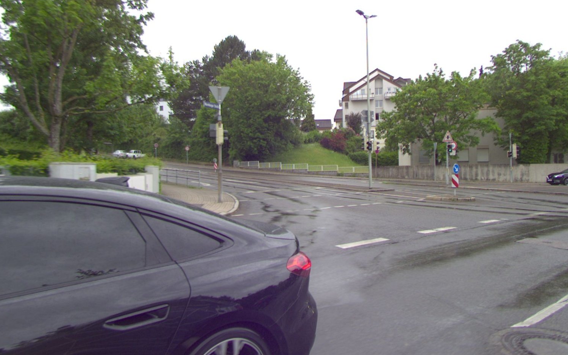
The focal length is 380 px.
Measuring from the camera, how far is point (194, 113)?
70.3m

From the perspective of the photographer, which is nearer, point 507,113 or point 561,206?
point 561,206

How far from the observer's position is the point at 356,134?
67283 mm

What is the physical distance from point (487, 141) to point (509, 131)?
6702 mm

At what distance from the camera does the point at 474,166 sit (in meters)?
36.4

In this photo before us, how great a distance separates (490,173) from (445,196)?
22.7 m

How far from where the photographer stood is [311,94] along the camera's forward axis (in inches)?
2064

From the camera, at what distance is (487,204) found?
15.2 m

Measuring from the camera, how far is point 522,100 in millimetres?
38894

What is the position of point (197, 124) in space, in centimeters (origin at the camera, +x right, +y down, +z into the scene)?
(-1362, -803, 5904)

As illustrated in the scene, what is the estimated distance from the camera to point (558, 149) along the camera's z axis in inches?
1696

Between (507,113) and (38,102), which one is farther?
(507,113)

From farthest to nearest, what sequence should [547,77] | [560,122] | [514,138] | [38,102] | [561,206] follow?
[560,122]
[514,138]
[547,77]
[38,102]
[561,206]

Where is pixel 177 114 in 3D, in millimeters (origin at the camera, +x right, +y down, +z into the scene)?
(-20602, -11713, 71963)

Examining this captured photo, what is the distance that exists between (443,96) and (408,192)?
23199mm

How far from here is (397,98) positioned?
4045cm

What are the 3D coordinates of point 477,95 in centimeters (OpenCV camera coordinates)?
(1854, -756, 3580)

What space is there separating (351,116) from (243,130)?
108 feet

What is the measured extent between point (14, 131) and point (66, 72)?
40.5 ft

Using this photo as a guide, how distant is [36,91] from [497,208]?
21.7 meters

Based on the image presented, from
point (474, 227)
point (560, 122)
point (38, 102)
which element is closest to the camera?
point (474, 227)

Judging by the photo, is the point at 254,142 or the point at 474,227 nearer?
the point at 474,227

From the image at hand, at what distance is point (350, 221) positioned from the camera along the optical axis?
1022 centimetres
